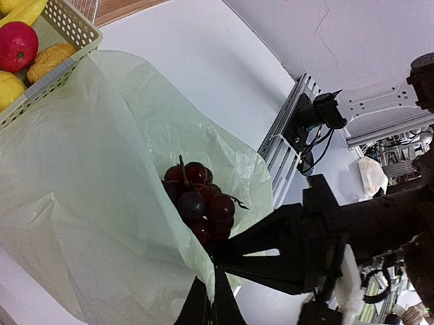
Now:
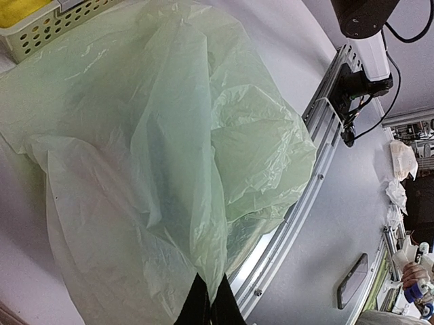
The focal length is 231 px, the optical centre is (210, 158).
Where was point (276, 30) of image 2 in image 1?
[228, 77]
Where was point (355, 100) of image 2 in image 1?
[313, 131]
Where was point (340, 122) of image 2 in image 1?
[296, 154]
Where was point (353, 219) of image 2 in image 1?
hidden
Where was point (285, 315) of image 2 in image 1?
out of view
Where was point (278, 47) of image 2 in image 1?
[229, 94]
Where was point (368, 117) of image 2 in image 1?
[331, 141]
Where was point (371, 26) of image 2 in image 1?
moved
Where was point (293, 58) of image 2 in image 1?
[246, 101]
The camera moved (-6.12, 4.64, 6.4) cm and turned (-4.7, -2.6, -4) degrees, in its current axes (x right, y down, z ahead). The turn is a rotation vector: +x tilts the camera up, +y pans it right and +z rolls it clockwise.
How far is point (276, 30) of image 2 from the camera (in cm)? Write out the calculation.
In image 1: (228, 77)
Lens distortion: too large to triangulate
Estimated depth ≈ 42.3 cm
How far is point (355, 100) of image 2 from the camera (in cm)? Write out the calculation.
In image 1: (313, 131)
Lens distortion: too large to triangulate
Estimated depth ≈ 52.5 cm
